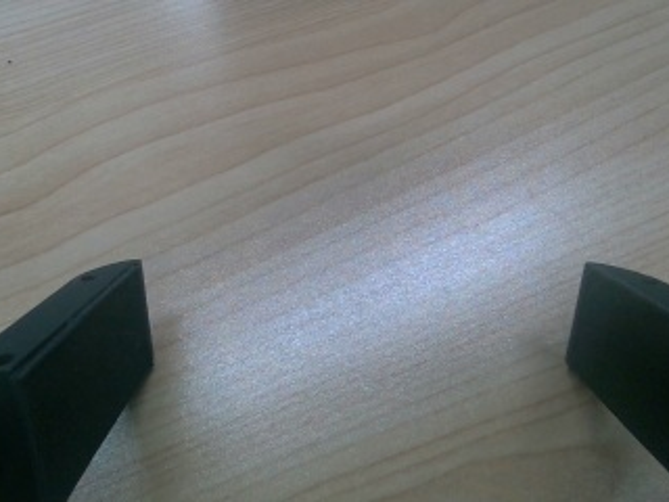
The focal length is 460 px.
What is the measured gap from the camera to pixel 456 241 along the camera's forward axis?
114 mm

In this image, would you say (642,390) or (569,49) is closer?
(642,390)

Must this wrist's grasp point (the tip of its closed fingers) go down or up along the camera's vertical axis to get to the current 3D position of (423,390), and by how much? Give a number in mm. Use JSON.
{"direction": "down", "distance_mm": 22}

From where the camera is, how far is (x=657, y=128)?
13.2cm

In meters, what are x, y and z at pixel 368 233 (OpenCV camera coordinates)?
(0.009, -0.004, 0.114)

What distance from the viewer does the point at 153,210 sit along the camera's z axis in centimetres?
11.5

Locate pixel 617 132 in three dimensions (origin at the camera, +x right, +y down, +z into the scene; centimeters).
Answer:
(8.1, -3.4, 13.1)

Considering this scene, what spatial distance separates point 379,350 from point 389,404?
0.038 ft

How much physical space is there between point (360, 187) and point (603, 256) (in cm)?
6.2

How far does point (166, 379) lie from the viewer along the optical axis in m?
0.096

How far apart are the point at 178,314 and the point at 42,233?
43 mm

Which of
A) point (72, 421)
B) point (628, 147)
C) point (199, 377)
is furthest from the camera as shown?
point (628, 147)

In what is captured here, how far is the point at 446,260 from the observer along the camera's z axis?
0.111 metres

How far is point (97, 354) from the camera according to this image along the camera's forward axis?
0.069 m

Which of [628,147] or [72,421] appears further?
[628,147]

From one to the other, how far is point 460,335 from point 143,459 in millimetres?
72

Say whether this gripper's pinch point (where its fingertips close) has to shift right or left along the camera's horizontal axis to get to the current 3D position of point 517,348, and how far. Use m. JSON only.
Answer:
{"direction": "right", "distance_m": 0.035}

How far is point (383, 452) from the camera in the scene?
0.301 feet

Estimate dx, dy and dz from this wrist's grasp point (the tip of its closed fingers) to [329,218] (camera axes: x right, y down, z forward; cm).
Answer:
(-0.7, -1.6, 0.1)

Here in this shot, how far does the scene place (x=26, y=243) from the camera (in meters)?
0.109

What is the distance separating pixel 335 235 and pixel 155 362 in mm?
51

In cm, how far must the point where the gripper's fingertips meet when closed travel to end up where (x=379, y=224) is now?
1.5

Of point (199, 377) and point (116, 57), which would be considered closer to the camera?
point (199, 377)

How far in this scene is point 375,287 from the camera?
107 millimetres

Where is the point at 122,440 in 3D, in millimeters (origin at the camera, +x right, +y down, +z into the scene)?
(-43, 39, 90)

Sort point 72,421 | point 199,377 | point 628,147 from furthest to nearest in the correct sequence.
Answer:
point 628,147, point 199,377, point 72,421

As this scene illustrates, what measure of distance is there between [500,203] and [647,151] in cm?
4.7
